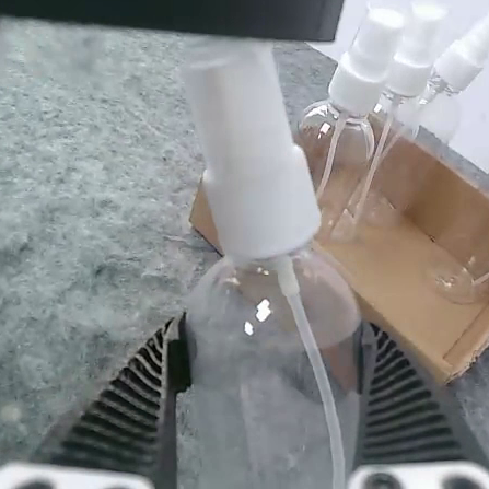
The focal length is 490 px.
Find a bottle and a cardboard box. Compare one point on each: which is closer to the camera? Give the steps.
Bottle: pixel (335, 130), depth: about 22.8 cm
Cardboard box: pixel (449, 220), depth: about 33.7 cm
Compare the depths: 22.8 < 33.7
Closer to the camera: bottle
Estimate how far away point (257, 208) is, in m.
0.106
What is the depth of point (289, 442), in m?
0.123
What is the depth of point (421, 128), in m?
0.305
